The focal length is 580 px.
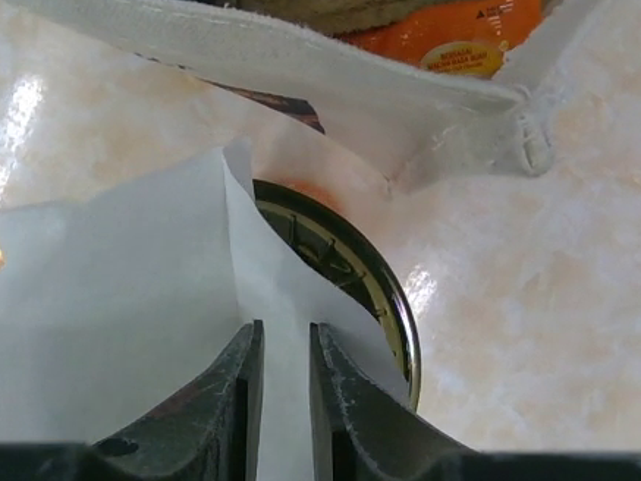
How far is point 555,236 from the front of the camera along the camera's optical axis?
355 mm

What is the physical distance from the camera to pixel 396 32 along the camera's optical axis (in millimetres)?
226

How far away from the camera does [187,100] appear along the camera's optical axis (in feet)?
1.125

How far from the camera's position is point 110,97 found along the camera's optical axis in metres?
0.342

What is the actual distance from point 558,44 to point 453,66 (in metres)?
0.132

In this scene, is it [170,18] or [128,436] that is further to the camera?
[170,18]

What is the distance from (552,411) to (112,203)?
32.8cm

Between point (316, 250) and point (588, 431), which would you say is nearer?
point (316, 250)

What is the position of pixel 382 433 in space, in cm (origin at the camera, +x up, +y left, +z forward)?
(-2.7, -0.8, 7.9)

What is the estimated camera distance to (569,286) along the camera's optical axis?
14.16 inches

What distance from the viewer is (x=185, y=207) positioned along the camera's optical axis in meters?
0.142

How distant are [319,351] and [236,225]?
0.134ft

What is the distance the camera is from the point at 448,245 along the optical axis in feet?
1.168

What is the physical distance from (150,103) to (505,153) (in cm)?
29.0

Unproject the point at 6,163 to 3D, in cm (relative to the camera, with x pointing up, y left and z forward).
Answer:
(4.8, 19.4, 34.8)

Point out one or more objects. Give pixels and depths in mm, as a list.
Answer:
- dark green dripper [377,283]: 151 mm
- white coffee filter [110,295]: 142 mm

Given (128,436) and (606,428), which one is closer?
(128,436)

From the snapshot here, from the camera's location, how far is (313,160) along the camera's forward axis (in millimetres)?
348
